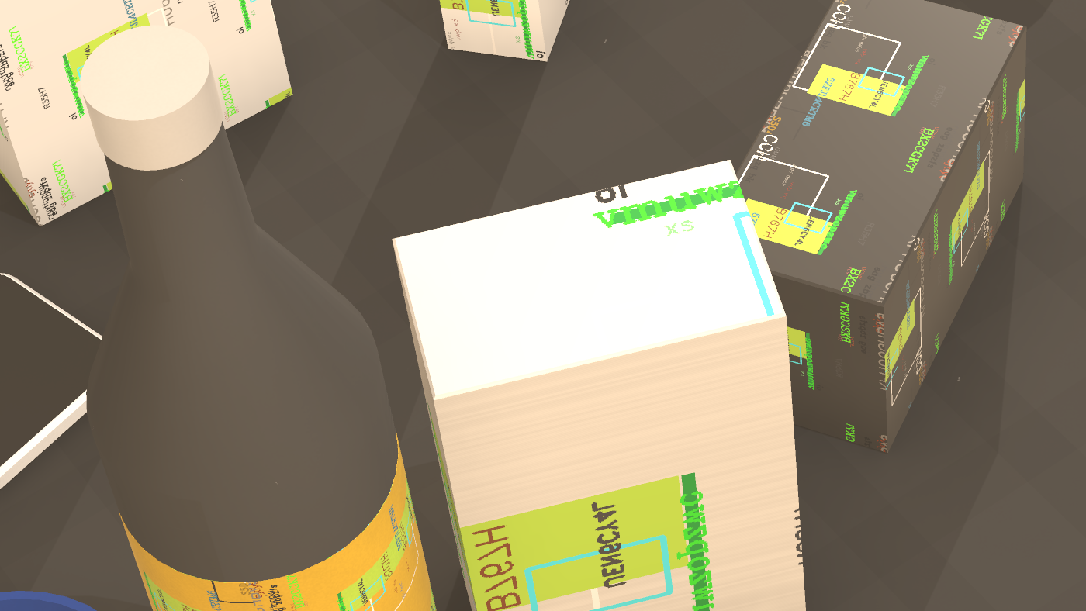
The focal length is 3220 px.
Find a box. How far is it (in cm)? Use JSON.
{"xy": [612, 401], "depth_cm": 86.8}
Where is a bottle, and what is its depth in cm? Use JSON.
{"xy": [233, 374], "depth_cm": 78.6}
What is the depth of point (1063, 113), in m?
1.10
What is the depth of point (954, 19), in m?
1.03
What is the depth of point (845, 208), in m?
0.99
